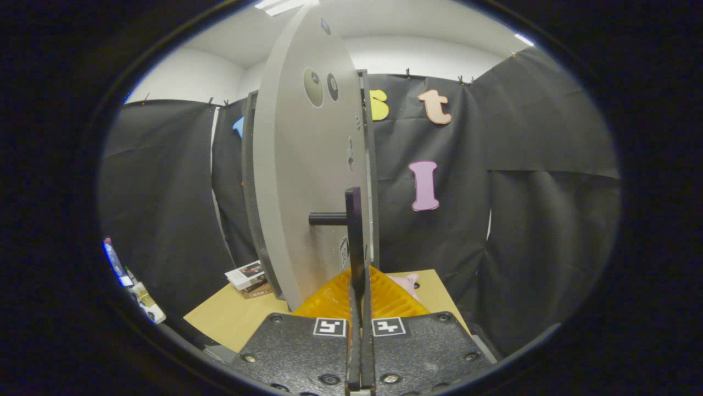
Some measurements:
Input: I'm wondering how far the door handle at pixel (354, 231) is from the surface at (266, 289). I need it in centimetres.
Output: The distance is about 83.1 cm.
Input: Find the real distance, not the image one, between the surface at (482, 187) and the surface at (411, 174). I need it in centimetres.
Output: approx 44.2 cm
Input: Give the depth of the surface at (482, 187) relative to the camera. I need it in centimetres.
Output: 82.3 cm or so.
